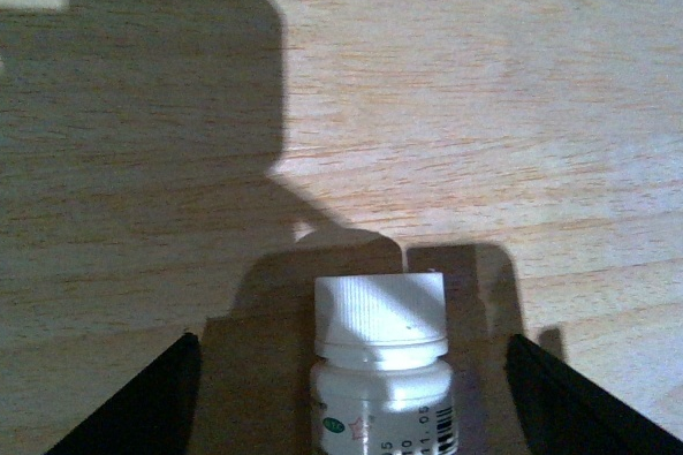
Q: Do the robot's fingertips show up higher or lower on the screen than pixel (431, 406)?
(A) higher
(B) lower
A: A
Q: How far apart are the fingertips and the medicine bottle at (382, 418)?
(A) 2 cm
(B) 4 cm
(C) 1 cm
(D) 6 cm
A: A
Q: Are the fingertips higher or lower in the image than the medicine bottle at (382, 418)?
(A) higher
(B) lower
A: A
